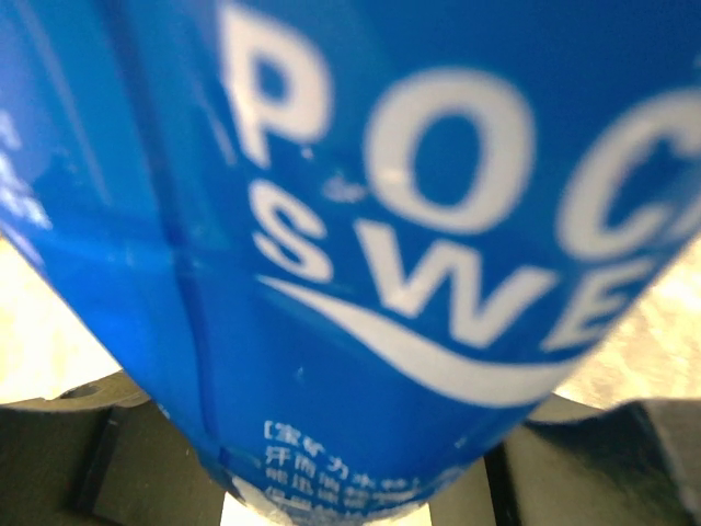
Input: Give me the depth of the point at (307, 122).
Output: 4.1 cm
Input: Taking the point at (278, 94) as the closer one, how much farther is the point at (244, 467)?
Output: 3.0 cm
Input: How much larger is the depth of the point at (211, 402) than that of the point at (170, 113)?
Output: 2.1 cm
Input: Range to the point at (100, 22)?
Output: 3.6 cm
Input: Depth to the point at (364, 486), please.
Output: 6.7 cm
Input: distance from the point at (211, 402) to the point at (170, 113)?
Output: 4.0 cm
